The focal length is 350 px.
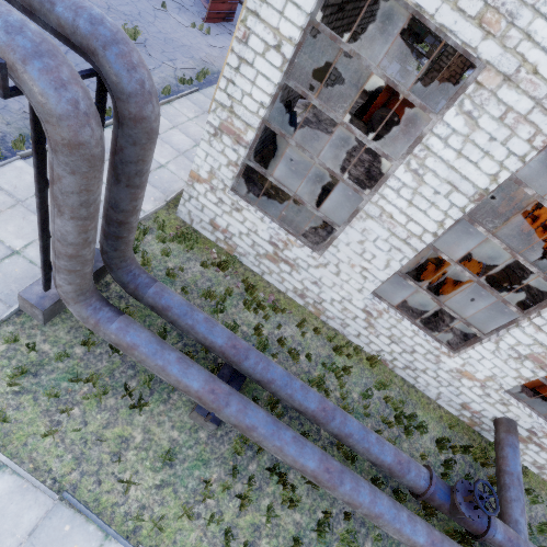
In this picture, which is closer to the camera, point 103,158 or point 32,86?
point 32,86

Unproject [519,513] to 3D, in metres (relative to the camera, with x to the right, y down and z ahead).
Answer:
(5.71, 5.58, 7.86)

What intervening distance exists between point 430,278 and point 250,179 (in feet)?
23.5

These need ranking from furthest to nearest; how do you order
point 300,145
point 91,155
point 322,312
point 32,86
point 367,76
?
point 367,76 → point 322,312 → point 300,145 → point 91,155 → point 32,86

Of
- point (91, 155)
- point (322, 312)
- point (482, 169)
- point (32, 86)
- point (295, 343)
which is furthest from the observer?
point (322, 312)

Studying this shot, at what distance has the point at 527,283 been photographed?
1731 cm

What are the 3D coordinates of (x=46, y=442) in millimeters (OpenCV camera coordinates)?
(-3856, 2880, 6062)

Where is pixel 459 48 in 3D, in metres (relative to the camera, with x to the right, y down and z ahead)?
(2.99, -3.59, 5.57)

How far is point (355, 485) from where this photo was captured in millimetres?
6563

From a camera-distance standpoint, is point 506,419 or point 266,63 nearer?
point 266,63

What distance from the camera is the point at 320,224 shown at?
40.7 ft

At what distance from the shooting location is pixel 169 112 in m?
13.0

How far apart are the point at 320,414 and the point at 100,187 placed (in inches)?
227

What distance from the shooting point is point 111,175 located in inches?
212

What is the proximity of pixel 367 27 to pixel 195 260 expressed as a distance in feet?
47.7

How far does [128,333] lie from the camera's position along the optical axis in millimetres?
6415

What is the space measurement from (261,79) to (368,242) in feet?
13.6

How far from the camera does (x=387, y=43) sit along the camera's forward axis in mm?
20852

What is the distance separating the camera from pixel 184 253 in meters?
9.61

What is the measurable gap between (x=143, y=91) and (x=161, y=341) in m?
4.17

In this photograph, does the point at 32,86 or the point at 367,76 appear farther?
the point at 367,76

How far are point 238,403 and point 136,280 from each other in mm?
3155

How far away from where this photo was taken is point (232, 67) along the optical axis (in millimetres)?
7109
